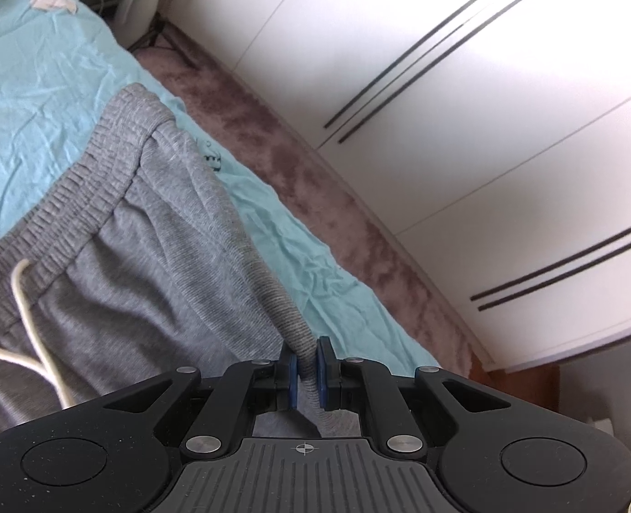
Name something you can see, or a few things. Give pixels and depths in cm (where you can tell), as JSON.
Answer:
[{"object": "turquoise bed sheet", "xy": [6, 97]}, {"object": "white jug-like appliance", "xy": [138, 2], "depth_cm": 65.9}]

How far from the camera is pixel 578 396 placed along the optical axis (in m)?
1.760

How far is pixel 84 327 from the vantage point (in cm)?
17.7

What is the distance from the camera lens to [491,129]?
2.779 ft

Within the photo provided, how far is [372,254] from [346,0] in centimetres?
82.0

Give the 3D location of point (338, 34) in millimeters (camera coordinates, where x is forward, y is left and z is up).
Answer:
(852, -72, 651)

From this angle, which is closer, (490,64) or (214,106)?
(490,64)

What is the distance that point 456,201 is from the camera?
1.042m

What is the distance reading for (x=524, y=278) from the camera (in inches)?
42.49

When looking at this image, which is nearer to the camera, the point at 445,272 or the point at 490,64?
the point at 490,64

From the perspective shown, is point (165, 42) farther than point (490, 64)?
Yes

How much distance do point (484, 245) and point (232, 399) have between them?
117.8 centimetres

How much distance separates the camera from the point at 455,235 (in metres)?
1.113

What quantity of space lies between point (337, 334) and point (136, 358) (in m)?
0.187

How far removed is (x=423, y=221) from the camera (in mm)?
1137

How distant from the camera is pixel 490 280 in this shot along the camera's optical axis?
3.784 feet

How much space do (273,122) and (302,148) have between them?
13.5cm

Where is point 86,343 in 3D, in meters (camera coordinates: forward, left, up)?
(0.175, 0.143, -0.054)
